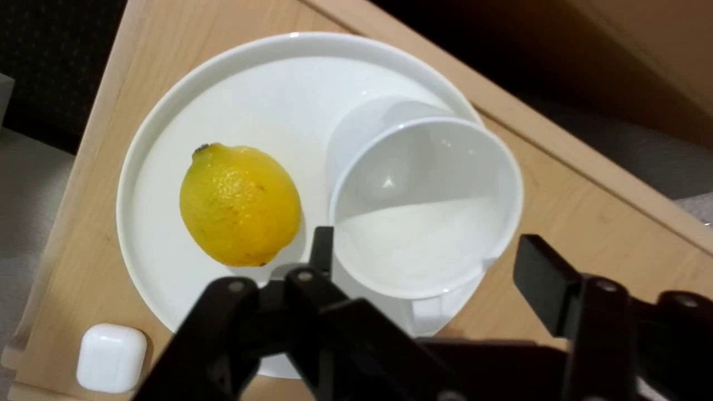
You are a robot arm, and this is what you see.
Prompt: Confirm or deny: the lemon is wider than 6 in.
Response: no

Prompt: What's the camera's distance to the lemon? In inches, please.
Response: 8.5 in.

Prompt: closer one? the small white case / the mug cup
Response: Pretty sure it's the mug cup.

